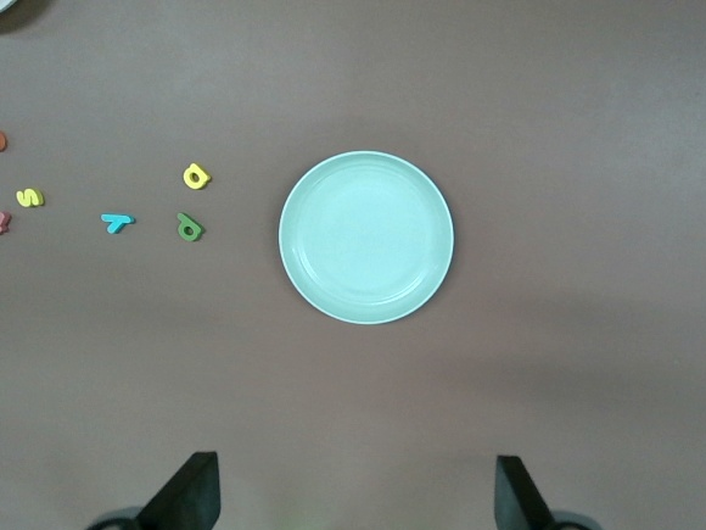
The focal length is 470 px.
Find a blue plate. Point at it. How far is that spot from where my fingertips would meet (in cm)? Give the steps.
Where the fingertips would meet: pixel (361, 466), depth ≈ 16.4 cm
Blue plate: pixel (366, 232), depth ≈ 55.5 cm
Ahead = object depth - fingertip depth = 55.5 - 16.4 = 39.1 cm
Right of the fingertips ≈ -1.9 cm
Down from the fingertips ≈ -13.3 cm
Distance = sqrt(ahead^2 + right^2 + down^2) = sqrt(39.1^2 + (-1.9)^2 + (-13.3)^2) = 41.3 cm
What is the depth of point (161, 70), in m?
0.517
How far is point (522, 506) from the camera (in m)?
0.117
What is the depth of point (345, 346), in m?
0.601
